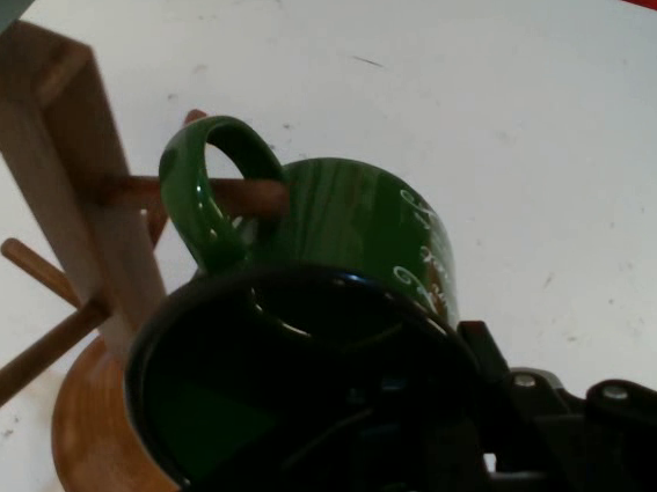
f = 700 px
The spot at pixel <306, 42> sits 60.4 cm from the camera.
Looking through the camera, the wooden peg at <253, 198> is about 17.5 cm away.
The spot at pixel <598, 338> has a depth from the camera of 48.0 cm.
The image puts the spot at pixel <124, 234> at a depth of 22.1 cm.
